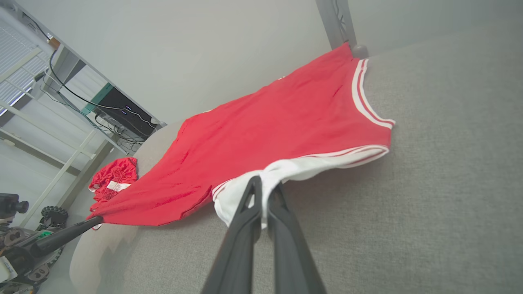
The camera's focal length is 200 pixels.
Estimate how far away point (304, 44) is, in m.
0.580
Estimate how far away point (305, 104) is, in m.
0.306
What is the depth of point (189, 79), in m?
0.797
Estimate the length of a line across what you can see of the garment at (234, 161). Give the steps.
True span ~ 44.7 cm
Endpoints: (106, 222), (366, 99)
Apparent span = sqrt((366 - 106)**2 + (222 - 99)**2) = 288 px
